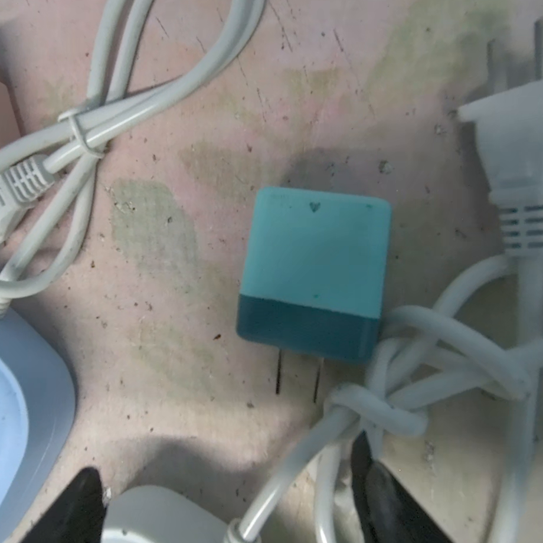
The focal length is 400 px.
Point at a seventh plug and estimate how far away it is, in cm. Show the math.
Position in the image: (316, 267)
Edges: (245, 264), (384, 283)
Apparent size = sqrt((384 - 245)**2 + (283 - 264)**2) = 140 px
True size ~ 4.0 cm
Distance = focal length * true size / apparent size = 400 * 4.0 / 140 = 11.4 cm
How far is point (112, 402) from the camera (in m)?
0.16
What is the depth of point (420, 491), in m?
0.13
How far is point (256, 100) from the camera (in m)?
0.15
